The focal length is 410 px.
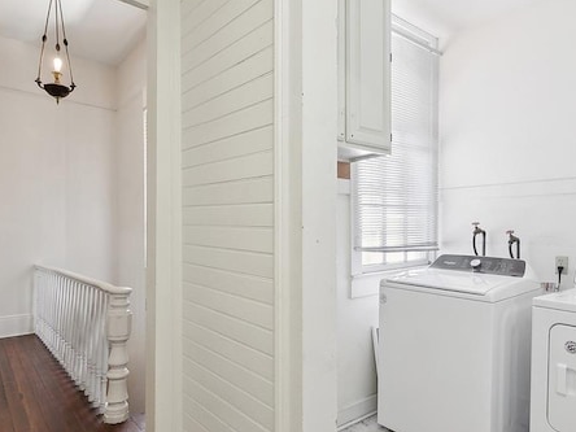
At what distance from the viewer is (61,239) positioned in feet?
16.1

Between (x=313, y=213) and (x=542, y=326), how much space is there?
149cm

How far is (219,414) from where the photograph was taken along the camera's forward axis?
1.56 m

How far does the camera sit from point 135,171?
15.6 feet

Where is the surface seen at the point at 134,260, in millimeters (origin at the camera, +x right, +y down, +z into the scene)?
(-1750, 510, 4727)

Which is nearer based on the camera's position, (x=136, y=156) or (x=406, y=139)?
(x=406, y=139)

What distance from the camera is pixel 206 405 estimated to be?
165 cm

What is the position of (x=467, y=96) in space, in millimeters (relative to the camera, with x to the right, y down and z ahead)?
(1428, -943, 3228)

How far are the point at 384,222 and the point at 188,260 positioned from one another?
1.68 metres

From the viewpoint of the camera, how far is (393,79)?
3066mm

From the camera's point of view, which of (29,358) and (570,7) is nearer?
(570,7)

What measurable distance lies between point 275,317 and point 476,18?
9.66 feet

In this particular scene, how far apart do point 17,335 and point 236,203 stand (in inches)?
170

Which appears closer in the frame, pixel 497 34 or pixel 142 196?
pixel 497 34

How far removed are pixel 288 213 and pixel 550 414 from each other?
1724 mm

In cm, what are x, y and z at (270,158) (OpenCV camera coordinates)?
(-6, -18, 135)

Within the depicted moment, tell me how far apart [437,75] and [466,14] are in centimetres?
48

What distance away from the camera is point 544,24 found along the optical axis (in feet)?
9.16

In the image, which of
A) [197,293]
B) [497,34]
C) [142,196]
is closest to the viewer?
[197,293]

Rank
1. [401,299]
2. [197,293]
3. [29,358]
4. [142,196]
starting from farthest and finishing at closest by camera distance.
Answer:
[142,196] > [29,358] > [401,299] > [197,293]

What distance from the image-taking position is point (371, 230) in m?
2.95

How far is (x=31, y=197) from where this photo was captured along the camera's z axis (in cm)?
473

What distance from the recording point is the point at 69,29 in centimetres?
442
